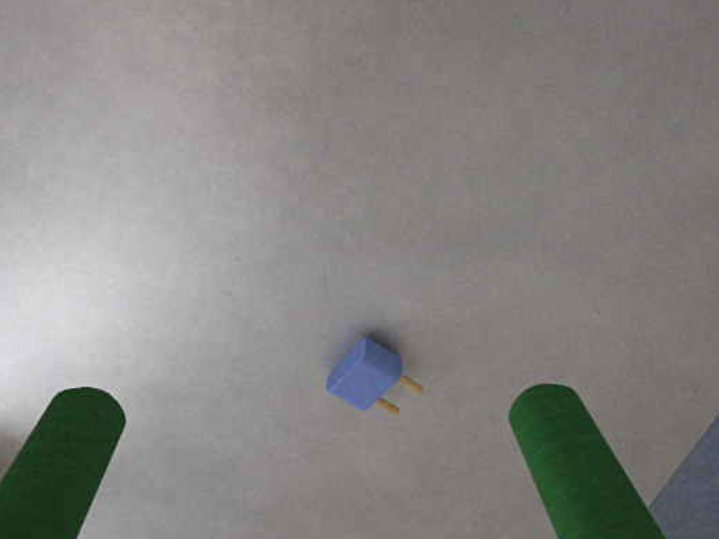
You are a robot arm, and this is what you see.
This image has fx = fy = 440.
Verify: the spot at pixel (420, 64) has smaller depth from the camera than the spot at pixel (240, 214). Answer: yes
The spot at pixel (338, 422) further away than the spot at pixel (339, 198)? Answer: yes
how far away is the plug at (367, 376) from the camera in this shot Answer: around 0.214m
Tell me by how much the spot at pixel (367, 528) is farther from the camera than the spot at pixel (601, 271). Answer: around 0.098m
